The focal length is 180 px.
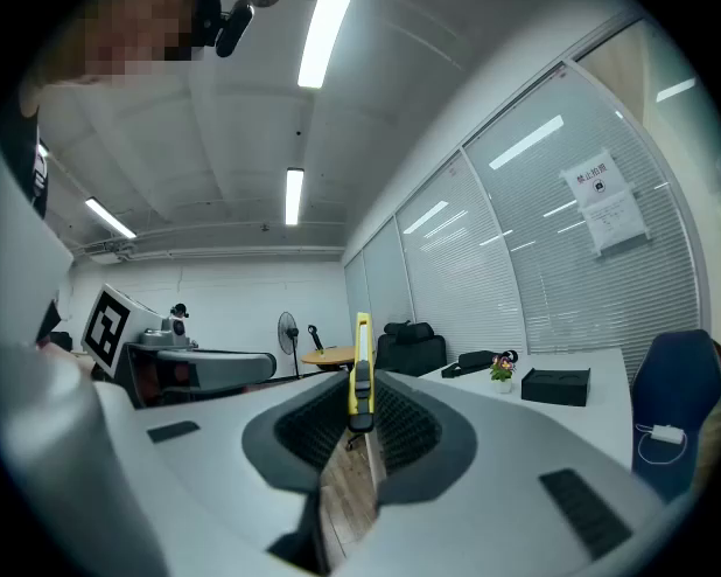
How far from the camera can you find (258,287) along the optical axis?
11.426 feet

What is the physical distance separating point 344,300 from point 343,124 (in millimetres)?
3229

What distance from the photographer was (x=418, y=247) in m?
1.745

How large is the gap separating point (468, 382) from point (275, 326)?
11.618ft

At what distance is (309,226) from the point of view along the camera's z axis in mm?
3864

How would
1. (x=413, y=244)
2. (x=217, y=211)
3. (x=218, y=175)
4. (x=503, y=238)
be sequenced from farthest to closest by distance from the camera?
(x=217, y=211), (x=218, y=175), (x=413, y=244), (x=503, y=238)

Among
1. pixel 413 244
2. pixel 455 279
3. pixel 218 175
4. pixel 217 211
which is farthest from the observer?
pixel 217 211

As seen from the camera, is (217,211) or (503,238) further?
(217,211)

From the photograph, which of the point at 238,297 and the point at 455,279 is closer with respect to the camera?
the point at 455,279

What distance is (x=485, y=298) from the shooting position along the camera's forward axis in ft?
3.625

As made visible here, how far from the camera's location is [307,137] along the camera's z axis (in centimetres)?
202.0

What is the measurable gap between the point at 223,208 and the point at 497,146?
4472mm

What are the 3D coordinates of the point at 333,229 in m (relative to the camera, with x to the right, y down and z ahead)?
(-0.652, -1.398, 4.031)

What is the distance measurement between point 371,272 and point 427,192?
58.21 inches

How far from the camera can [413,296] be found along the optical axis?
186.8 cm

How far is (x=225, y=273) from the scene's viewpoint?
130.81 inches

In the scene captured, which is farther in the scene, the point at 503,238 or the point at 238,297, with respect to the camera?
the point at 238,297

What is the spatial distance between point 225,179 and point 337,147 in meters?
2.034

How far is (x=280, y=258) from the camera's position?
12.298ft

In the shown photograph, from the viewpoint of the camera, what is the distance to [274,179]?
104.29 inches

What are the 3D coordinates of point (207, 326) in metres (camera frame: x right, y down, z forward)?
(-3.220, 0.800, 2.983)

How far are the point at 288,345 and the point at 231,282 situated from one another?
6.321 ft

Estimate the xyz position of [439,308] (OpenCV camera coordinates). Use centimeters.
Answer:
(72.5, 18.9, 153.5)
